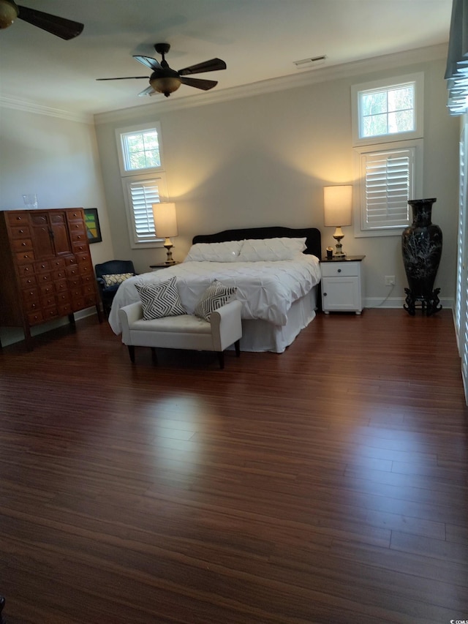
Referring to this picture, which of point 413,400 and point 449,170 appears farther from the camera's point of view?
point 449,170

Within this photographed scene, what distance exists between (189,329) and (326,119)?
3.45 m

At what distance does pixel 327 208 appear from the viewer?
5.19 meters

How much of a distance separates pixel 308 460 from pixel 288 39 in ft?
13.1

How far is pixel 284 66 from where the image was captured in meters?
4.93

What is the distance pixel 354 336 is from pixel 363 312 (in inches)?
42.3

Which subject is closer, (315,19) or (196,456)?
(196,456)

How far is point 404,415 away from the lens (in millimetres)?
2682

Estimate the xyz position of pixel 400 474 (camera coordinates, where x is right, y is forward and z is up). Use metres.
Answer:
(0.86, 2.11, -0.84)

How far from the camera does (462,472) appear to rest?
2.08 meters

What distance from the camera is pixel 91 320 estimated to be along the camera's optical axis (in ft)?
20.5

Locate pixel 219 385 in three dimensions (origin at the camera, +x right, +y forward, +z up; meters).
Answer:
(-0.13, 3.47, -0.62)

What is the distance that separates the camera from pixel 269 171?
5.73 m

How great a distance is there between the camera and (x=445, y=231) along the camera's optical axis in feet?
16.3

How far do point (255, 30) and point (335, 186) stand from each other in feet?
6.91

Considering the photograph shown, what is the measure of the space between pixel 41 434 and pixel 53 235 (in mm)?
3202

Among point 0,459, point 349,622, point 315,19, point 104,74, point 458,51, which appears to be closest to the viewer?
point 349,622

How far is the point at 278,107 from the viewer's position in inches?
217

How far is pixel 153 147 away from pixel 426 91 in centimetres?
388

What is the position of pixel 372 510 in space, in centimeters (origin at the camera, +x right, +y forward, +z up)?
(64, 189, -92)

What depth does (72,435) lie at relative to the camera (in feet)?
9.37

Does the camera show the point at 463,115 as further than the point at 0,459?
Yes

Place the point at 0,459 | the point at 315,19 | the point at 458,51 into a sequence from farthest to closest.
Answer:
the point at 315,19 → the point at 0,459 → the point at 458,51
